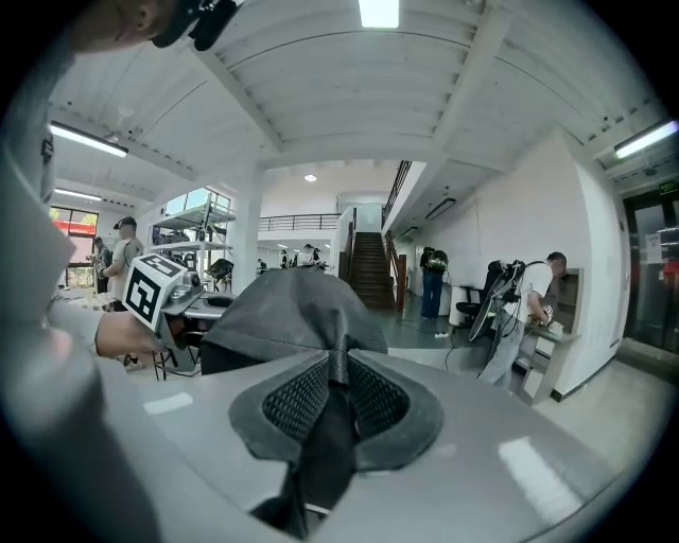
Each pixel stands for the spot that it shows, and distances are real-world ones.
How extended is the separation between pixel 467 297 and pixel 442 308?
0.87m

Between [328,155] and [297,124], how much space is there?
1.775 ft

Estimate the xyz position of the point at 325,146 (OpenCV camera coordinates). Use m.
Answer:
(-0.176, -1.545, 1.689)

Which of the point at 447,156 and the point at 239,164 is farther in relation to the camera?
the point at 239,164

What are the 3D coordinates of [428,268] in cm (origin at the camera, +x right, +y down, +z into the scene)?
(164.5, -5.2, 275.9)

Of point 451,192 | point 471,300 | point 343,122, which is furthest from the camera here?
point 451,192

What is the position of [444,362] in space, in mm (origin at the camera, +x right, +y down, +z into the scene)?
(1324, 1148, 1664)

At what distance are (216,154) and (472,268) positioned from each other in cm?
482.6

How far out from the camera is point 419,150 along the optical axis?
152.1cm

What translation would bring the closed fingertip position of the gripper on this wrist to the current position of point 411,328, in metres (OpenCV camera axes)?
(1.170, 0.867, 2.295)

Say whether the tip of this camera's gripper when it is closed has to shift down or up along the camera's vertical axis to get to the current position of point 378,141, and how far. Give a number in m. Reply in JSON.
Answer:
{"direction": "up", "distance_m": 1.617}

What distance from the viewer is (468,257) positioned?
271.2 cm

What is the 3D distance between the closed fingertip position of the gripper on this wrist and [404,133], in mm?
2383

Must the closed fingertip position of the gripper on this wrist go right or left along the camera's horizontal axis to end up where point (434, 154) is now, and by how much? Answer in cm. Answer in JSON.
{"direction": "right", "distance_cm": 116.2}

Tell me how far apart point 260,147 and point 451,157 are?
2.59 meters

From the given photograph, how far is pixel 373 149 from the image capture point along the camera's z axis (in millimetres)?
1622

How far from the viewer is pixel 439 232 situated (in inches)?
155.04

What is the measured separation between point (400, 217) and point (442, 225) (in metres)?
1.17

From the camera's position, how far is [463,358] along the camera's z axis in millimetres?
1618

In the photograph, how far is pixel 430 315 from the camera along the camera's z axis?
9.338ft

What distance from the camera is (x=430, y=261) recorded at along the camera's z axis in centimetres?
267.1

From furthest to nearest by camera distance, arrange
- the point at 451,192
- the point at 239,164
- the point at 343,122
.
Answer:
the point at 451,192
the point at 239,164
the point at 343,122

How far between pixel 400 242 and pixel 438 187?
326.0 cm

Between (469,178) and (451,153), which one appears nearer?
(451,153)

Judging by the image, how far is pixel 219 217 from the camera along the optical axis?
76.26 inches

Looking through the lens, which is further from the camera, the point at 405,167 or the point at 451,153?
the point at 405,167

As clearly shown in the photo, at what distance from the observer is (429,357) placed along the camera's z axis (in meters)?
1.70
